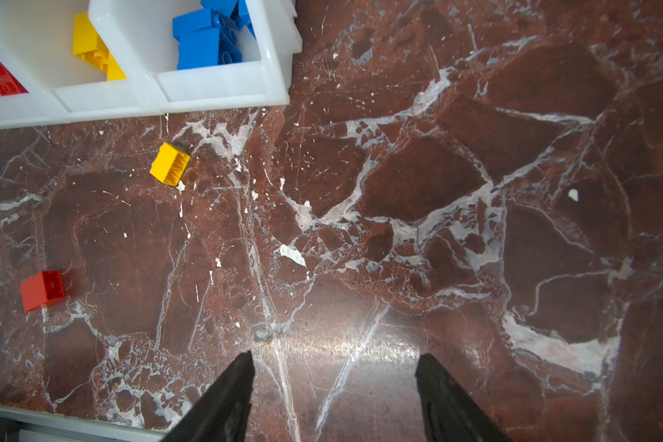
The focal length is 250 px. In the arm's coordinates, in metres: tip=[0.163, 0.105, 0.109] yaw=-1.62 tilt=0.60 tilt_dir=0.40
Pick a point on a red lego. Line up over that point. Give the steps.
Red lego: pixel (41, 290)
Going straight down, the gripper lands at: (367, 299)
Offset right in the picture ≈ -0.347 m
Offset up in the picture ≈ -0.005 m, ignoring height (the point only appears above the landing spot because of the viewpoint)
Picture right, in the arm's axes = (cos(yaw), sin(yaw)) = (cos(-1.62), sin(-1.62)) = (-0.049, -0.999)
Picture up, in the arm's axes = (-sin(yaw), cos(yaw)) = (0.999, -0.049)
Move = offset right × picture right + offset up × picture up = -0.347 × (-0.049, -0.999) + (-0.005) × (0.999, -0.049) = (0.012, 0.347) m
New position = tip + move = (0.163, 0.105) + (0.012, 0.347) = (0.175, 0.452) m
Length of the move = √(0.012² + 0.347²) = 0.347 m
Lined up before the move (within 0.02 m)? 0.347 ≥ 0.02, so no
